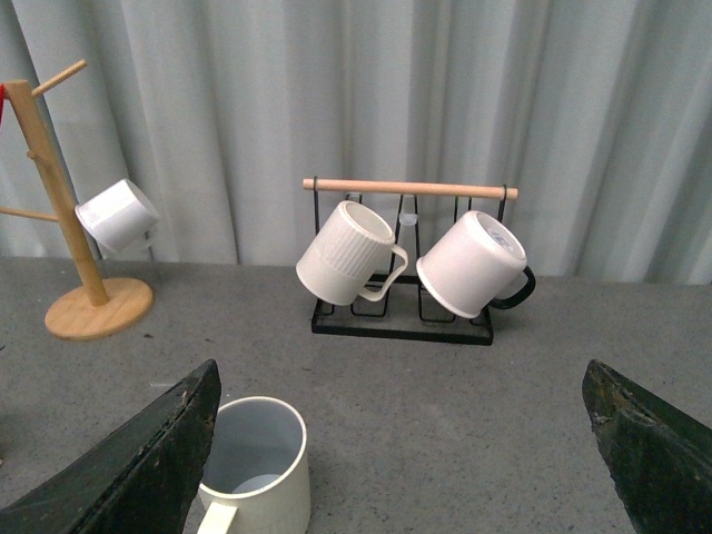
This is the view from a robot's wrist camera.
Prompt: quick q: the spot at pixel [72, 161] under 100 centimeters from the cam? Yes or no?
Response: Yes.

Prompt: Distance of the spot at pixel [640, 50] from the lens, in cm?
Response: About 54.1 centimeters from the camera.

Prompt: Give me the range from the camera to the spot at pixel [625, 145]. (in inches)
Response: It's 24.0 inches away.

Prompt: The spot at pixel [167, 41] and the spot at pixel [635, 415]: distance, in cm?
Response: The distance is about 61.2 centimeters.

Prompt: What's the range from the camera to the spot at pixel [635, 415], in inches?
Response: 3.2 inches, roughly.

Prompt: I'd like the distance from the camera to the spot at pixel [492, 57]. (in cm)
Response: 54.7 centimeters, roughly.

